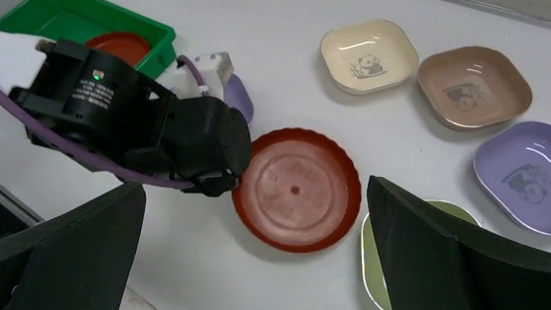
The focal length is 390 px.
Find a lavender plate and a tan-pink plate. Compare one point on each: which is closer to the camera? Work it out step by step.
Lavender plate: at (528, 166), depth: about 52.3 cm
Tan-pink plate: at (474, 87), depth: about 60.4 cm
Compare the depths: 52.3 < 60.4
Answer: lavender plate
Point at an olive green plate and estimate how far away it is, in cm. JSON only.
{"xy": [371, 265], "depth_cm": 47.7}
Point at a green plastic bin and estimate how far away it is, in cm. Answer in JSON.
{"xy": [60, 11], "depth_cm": 85.2}
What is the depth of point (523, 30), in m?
0.660
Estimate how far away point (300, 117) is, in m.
0.619
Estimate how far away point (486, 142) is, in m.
0.522
